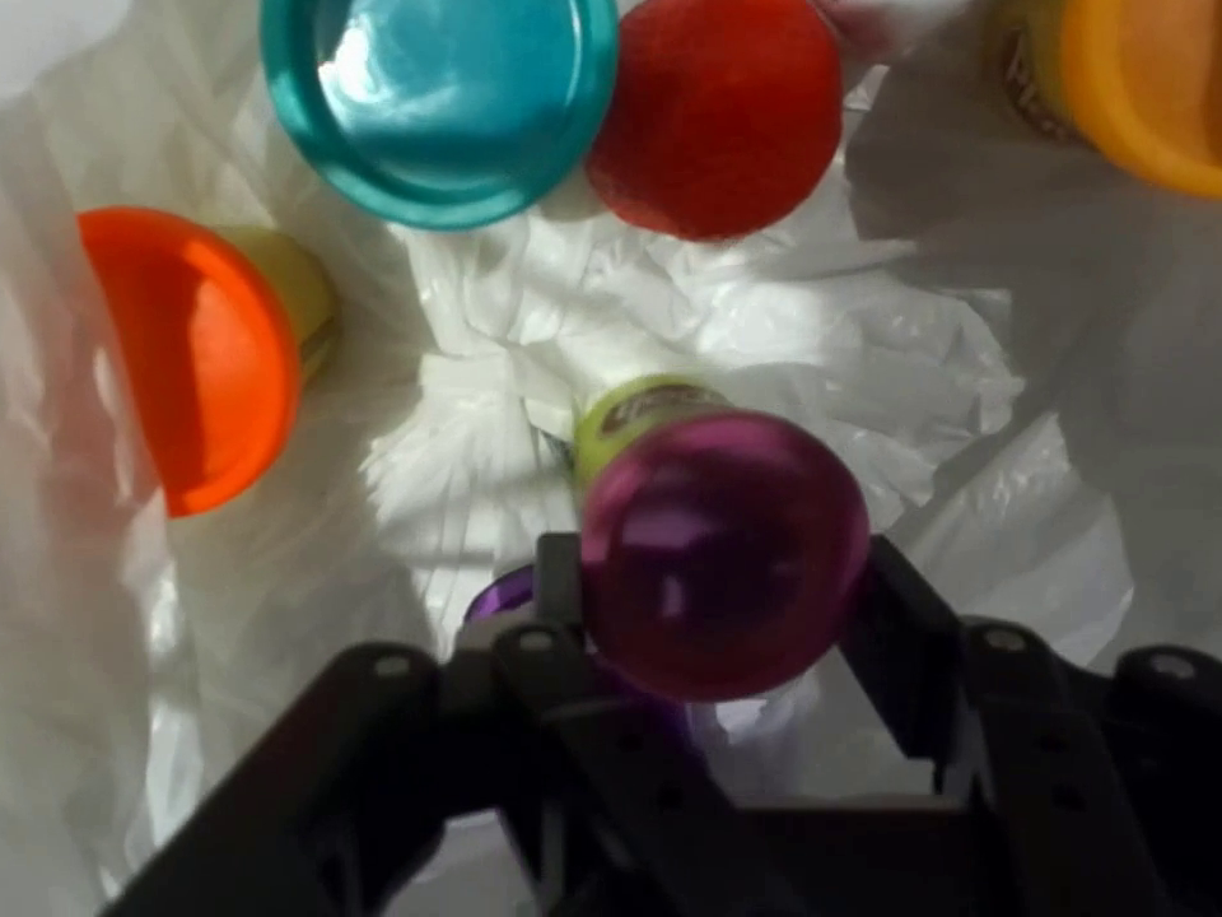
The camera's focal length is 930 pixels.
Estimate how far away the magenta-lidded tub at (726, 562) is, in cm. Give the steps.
Actual size ≈ 4.6 cm
Edge pixels: (582, 547), (868, 524)
Size in pixels = √((868 - 582)² + (547 - 524)²) = 287 px
Distance from the camera = focal length · actual size / size in pixels = 930 · 4.6 / 287 = 14.9 cm
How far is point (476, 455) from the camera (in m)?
0.202
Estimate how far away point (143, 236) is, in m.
0.143
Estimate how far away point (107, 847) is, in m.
0.140
